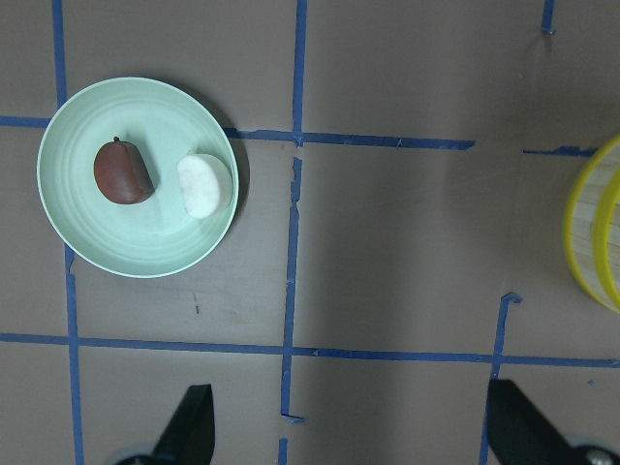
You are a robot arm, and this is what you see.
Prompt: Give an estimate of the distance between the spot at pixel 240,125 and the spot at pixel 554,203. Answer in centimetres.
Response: 34 centimetres

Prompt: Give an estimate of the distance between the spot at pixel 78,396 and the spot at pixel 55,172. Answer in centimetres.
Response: 26 centimetres

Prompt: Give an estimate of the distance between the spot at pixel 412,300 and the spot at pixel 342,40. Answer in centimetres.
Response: 29 centimetres

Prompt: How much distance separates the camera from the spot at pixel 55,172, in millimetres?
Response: 457 millimetres

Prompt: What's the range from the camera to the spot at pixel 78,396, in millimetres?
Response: 523 millimetres

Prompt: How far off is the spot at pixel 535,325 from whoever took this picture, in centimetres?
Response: 51 centimetres

